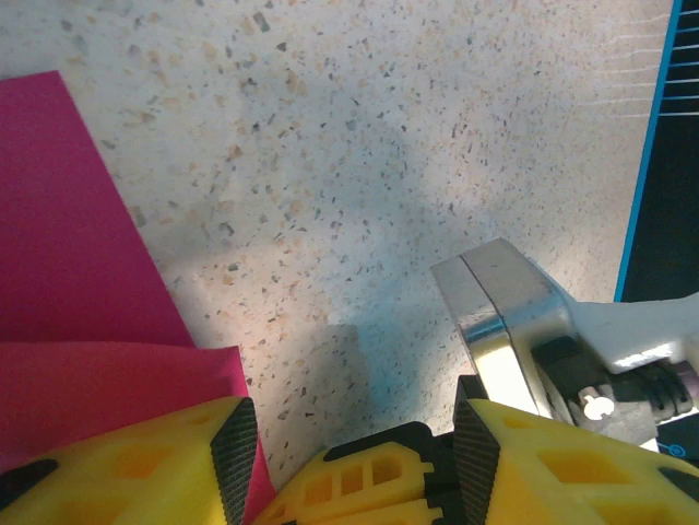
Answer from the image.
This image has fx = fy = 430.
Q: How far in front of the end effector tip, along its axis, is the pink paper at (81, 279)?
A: roughly 0.7 cm
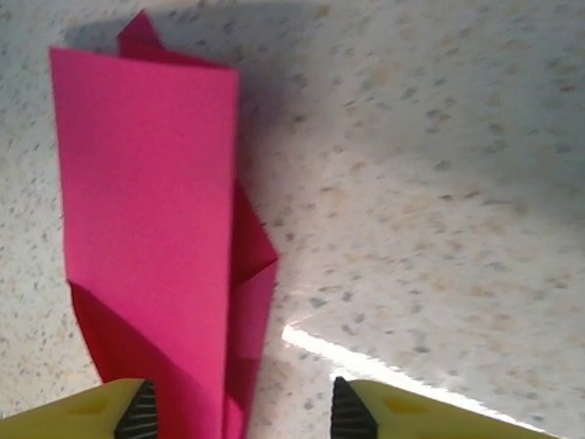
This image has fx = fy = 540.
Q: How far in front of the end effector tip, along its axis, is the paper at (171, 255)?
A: roughly 7.3 cm
